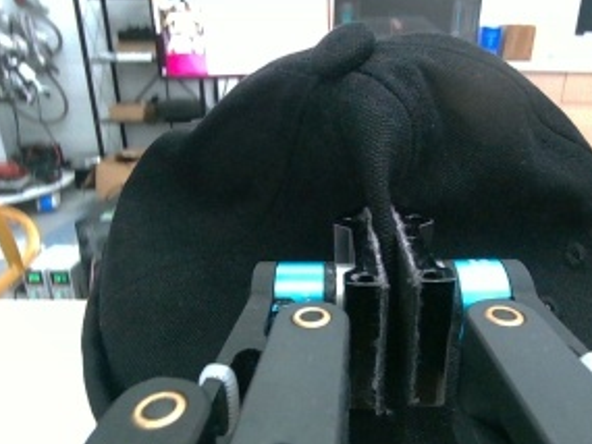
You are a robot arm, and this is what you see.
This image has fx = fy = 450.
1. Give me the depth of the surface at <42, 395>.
339 mm.
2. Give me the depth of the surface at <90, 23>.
2886 mm.
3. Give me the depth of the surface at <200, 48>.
1608 mm.
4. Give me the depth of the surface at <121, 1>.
2839 mm.
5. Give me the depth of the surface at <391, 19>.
1632 mm.
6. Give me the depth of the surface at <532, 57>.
2397 mm.
